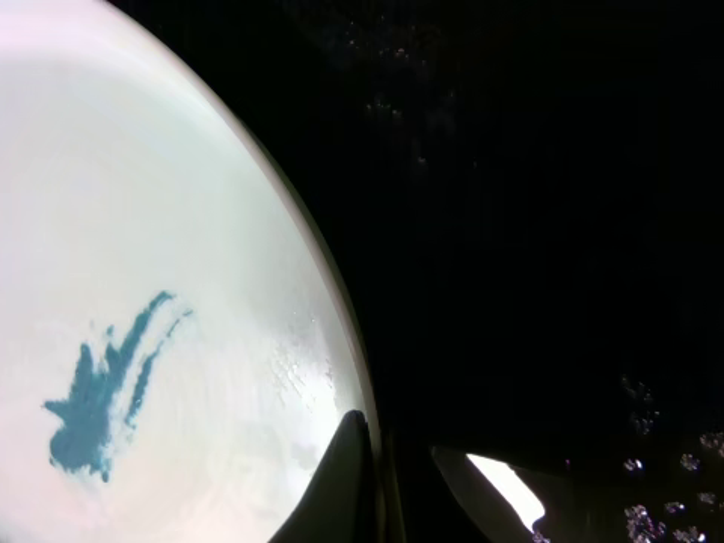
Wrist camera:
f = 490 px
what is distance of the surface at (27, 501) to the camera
Approx. 0.145 metres

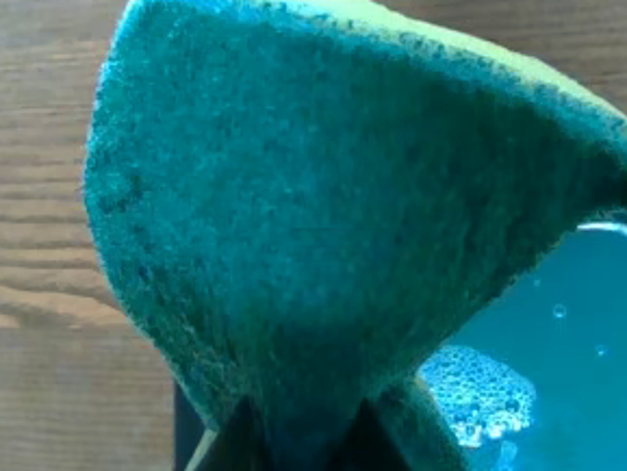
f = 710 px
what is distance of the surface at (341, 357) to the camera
Approx. 0.085 metres

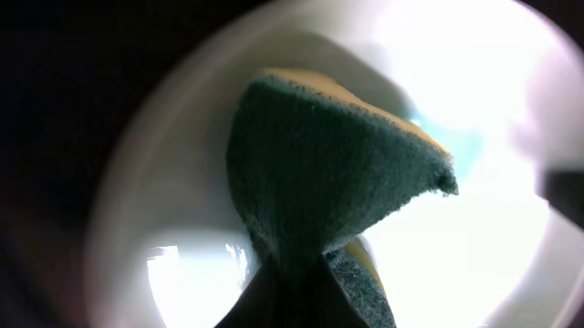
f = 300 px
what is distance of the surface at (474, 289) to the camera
Approx. 0.140 metres

